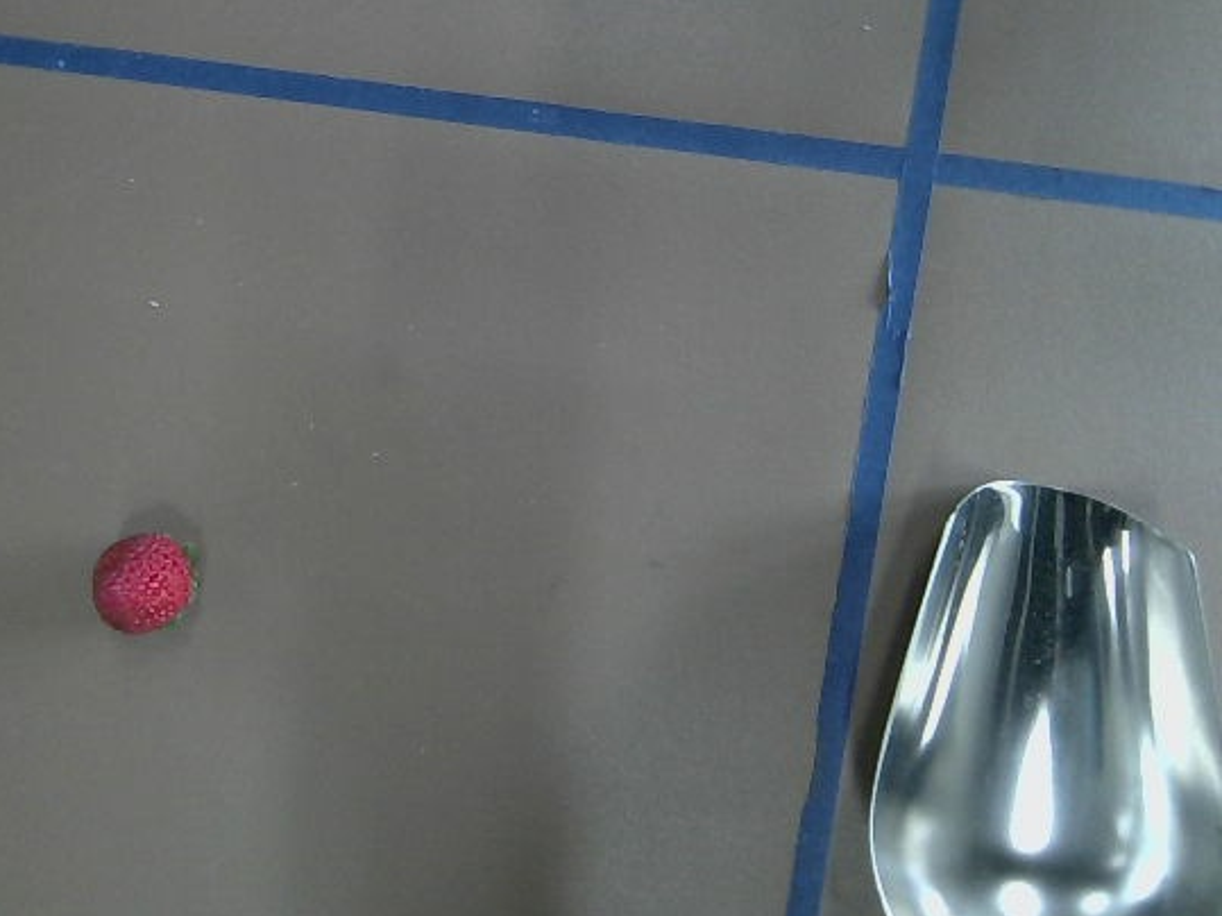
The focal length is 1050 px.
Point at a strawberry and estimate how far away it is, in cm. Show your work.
Pixel: (146, 581)
Edge pixels: (91, 583), (196, 583)
Size in pixels = 196 - 91 = 105 px
Real size ≈ 3.1 cm
Depth = focal length * real size / size in pixels = 1050 * 3.1 / 105 = 31.0 cm
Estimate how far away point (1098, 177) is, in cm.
32.5
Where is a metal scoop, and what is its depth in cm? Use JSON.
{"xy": [1039, 706], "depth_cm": 31.1}
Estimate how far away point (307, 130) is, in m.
0.350
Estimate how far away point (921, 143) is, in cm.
33.0
